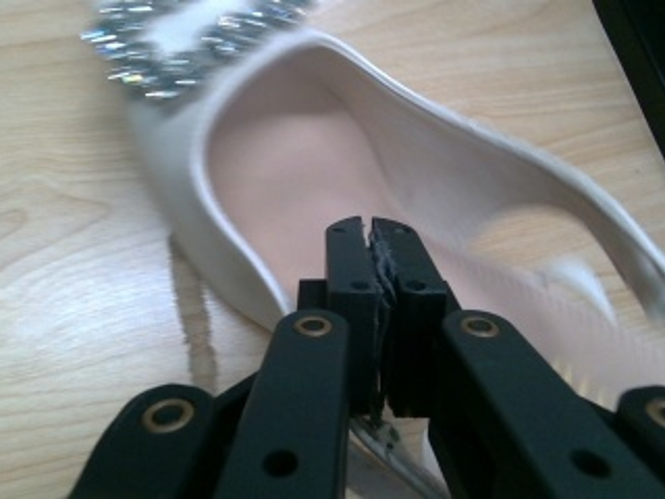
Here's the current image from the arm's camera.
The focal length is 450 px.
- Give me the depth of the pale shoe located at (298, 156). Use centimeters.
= 16.5
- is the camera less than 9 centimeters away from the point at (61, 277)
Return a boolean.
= false
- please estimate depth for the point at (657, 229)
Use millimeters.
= 196
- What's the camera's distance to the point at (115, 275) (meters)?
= 0.142
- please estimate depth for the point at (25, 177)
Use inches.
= 5.7
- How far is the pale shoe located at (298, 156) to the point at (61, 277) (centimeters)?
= 8.8
